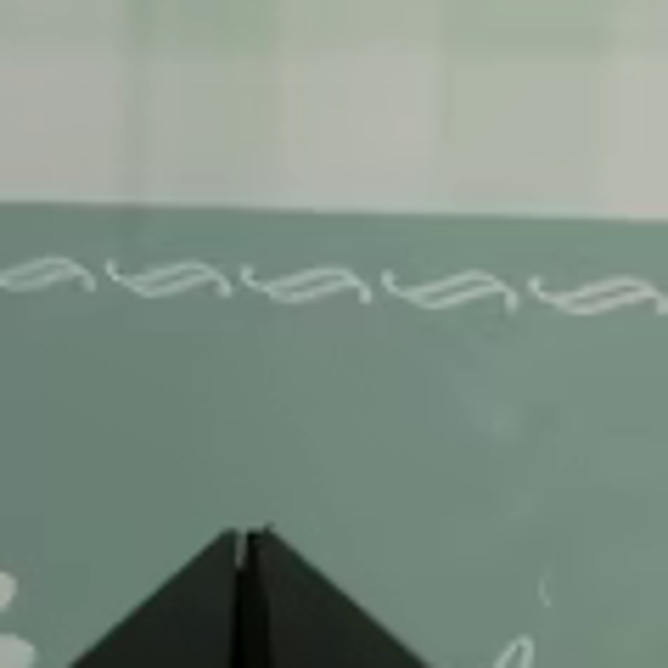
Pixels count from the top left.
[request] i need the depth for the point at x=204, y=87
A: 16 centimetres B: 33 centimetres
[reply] B
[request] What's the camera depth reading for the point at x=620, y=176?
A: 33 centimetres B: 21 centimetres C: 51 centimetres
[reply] A
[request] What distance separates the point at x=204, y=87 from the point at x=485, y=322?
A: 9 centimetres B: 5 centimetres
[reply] A
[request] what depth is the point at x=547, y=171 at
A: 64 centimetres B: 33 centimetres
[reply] B
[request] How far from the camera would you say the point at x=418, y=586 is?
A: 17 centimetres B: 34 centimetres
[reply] B
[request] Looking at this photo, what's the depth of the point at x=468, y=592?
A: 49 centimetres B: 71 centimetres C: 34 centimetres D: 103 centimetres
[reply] C
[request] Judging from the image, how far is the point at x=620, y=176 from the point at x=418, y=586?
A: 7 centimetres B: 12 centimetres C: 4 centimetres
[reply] B
